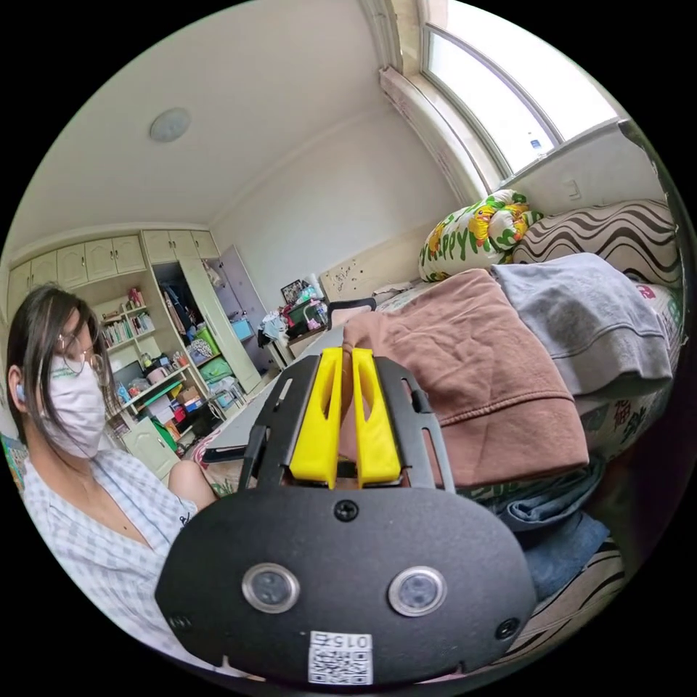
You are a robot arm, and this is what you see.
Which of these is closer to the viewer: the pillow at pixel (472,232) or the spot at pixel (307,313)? the pillow at pixel (472,232)
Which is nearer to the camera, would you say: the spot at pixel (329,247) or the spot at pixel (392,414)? the spot at pixel (392,414)
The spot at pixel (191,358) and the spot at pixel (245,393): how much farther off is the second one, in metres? 0.55 metres
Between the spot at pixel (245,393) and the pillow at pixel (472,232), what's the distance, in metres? 2.92 metres
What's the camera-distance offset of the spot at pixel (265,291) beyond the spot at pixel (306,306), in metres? 0.51 metres
